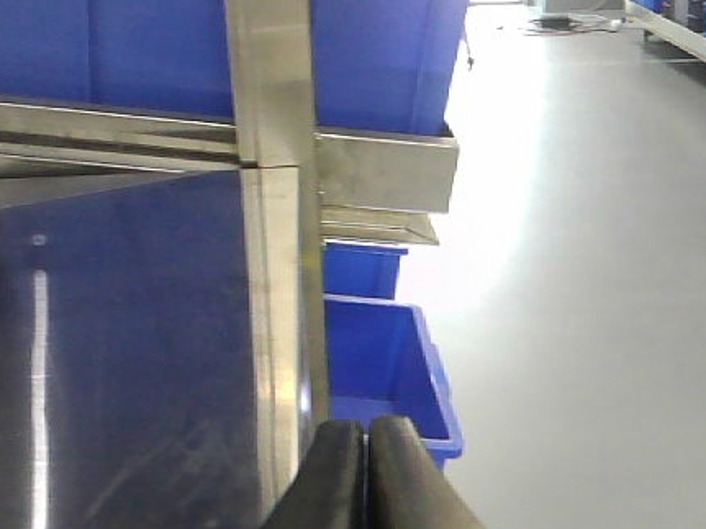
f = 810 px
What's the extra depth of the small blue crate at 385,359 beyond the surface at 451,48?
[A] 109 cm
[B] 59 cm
[B]
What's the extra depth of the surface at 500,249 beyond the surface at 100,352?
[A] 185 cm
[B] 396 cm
[A]
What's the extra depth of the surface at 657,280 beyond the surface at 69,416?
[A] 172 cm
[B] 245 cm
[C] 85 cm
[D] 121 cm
[A]
